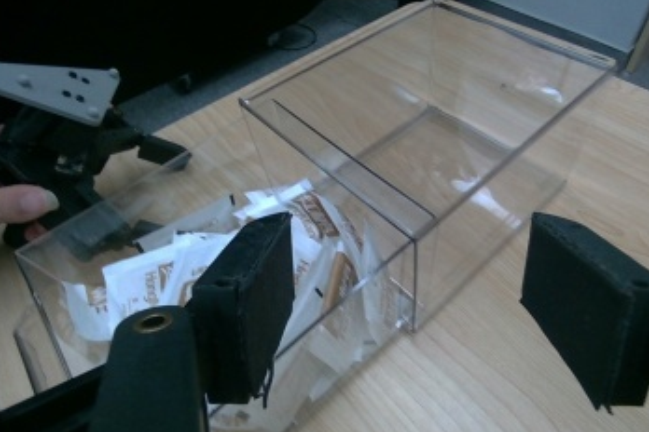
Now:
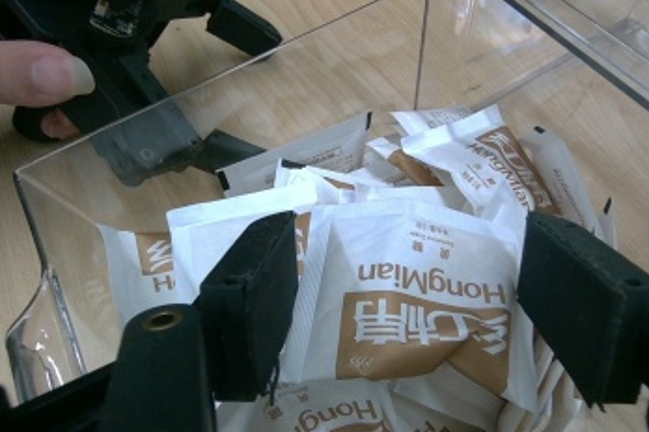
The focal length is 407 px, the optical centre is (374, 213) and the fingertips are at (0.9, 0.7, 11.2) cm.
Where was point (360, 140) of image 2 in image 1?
[229, 212]
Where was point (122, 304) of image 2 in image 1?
[77, 322]
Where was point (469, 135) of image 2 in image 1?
[289, 198]
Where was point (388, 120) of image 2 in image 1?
[245, 197]
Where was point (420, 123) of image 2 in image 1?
[263, 196]
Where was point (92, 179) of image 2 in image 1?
[57, 259]
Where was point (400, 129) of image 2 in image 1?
[249, 201]
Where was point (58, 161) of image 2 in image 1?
[38, 247]
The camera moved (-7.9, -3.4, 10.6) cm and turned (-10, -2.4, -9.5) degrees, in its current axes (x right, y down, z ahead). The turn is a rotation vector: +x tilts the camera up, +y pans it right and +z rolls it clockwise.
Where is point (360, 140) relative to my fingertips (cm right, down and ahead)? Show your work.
Same point in image 1: (229, 212)
Lens distortion: small
With the camera's turn undone = (229, 212) rotated by (10, 2.4, 9.5) degrees = (253, 118)
Disparity in x = 253 − 360 = -107 px
Pixels from centre = 253 − 374 = -121 px
Depth = (focal length × move right − pixels from centre × move ahead) ÷ disparity = (407 × (-7.9) − (-121) × 10.6) ÷ (-107) = (-3215.3 − (-1282.6)) ÷ (-107) = -1932.7 ÷ (-107) = 18.1 cm
Right of the camera = (x − centre x) × depth ÷ focal length = (360 − 374) × 18.1 ÷ 407 = -0.6 cm
Down from the camera = (y − centre y) × depth ÷ focal length = (140 − 213) × 18.1 ÷ 407 = -3.2 cm
From the fingertips = (right, down, depth) − fingertips = (-0.6, -3.2, 18.1) − (0.9, 0.7, 11.2) = (-1.5, -3.9, 6.9) cm
Between the fingers? no
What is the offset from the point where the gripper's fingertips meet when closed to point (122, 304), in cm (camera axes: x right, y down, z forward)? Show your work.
Same point in image 1: (77, 322)
Lens distortion: small
With the camera's turn undone = (77, 322) rotated by (10, 2.4, 9.5) degrees = (100, 201)
Disparity in y = 201 − 304 = -103 px
Pixels from centre = 201 − 213 = -12 px
Depth = (focal length × move down − pixels from centre × move ahead) ÷ disparity = (407 × (-3.4) − (-12) × 10.6) ÷ (-103) = (-1383.8 − (-127.2)) ÷ (-103) = -1256.6 ÷ (-103) = 12.2 cm
Right of the camera = (x − centre x) × depth ÷ focal length = (122 − 374) × 12.2 ÷ 407 = -7.6 cm
Down from the camera = (y − centre y) × depth ÷ focal length = (304 − 213) × 12.2 ÷ 407 = 2.7 cm
From the fingertips = (right, down, depth) − fingertips = (-7.6, 2.7, 12.2) − (0.9, 0.7, 11.2) = (-8.5, 2.0, 1.0) cm
Between the fingers? no
